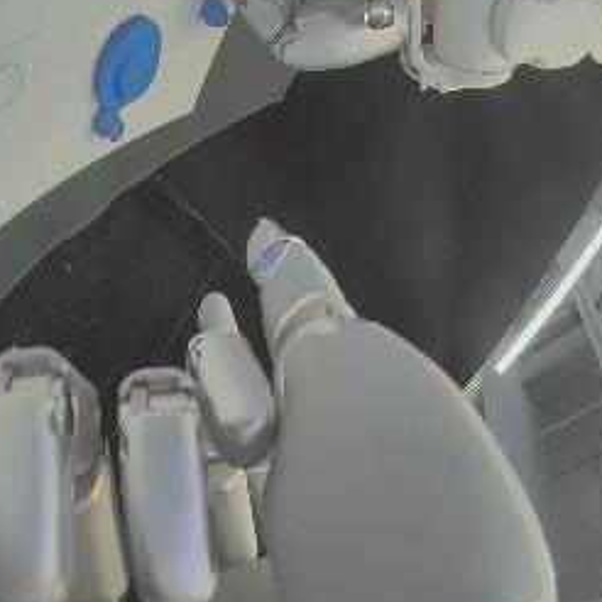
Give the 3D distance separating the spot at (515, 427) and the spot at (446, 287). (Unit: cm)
156.1

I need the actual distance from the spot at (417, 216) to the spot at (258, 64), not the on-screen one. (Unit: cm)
72.3

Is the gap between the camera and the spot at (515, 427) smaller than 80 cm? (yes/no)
No

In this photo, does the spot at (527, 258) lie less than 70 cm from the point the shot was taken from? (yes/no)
No

